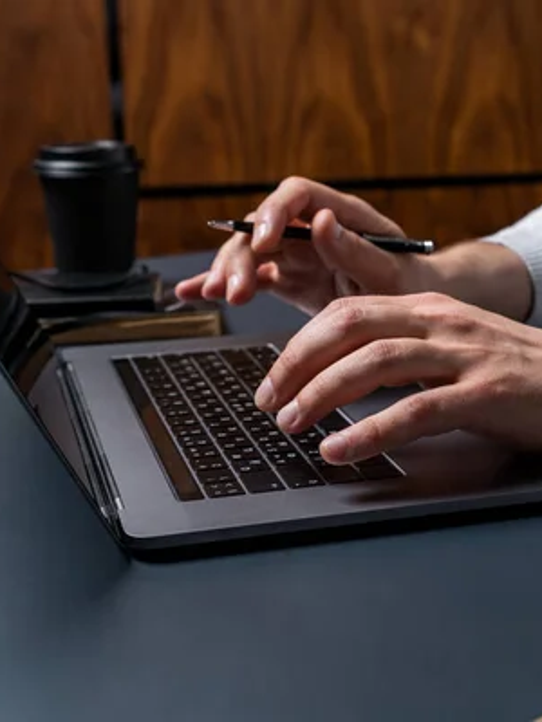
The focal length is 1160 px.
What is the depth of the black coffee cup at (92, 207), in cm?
119.3
